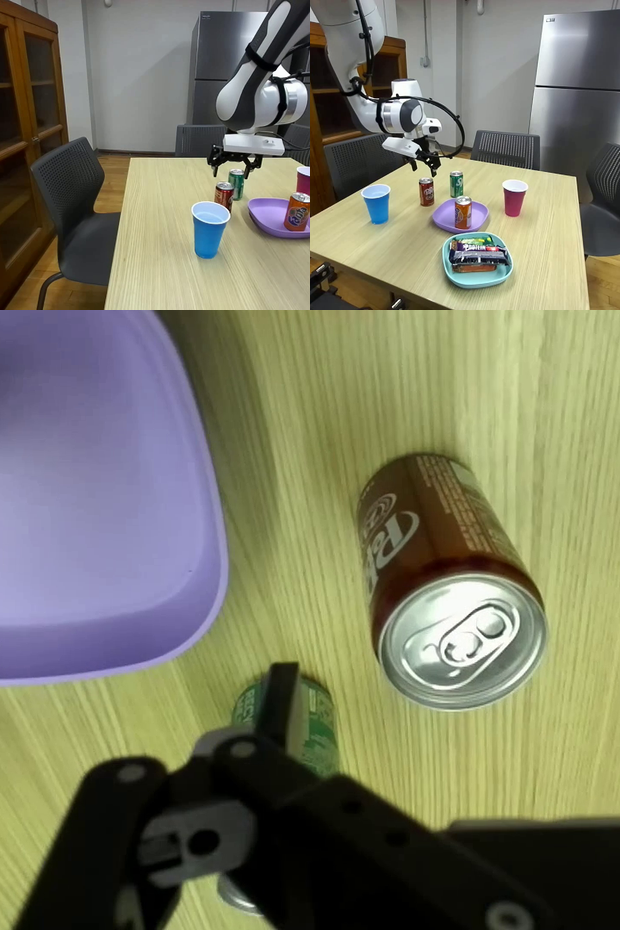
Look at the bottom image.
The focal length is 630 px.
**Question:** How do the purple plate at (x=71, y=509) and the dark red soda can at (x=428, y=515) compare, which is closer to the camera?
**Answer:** In the comparison between the purple plate at (x=71, y=509) and the dark red soda can at (x=428, y=515), the closer to the camera is the dark red soda can.

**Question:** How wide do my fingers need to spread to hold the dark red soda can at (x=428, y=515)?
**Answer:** In reality, the dark red soda can at (x=428, y=515) is 5.4 cm wide.

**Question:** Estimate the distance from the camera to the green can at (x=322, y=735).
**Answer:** Measured from the camera, the green can at (x=322, y=735) is 30.3 cm away.

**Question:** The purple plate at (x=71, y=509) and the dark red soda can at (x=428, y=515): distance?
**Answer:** Between the purple plate at (x=71, y=509) and the dark red soda can at (x=428, y=515), the distance is 16.1 cm.

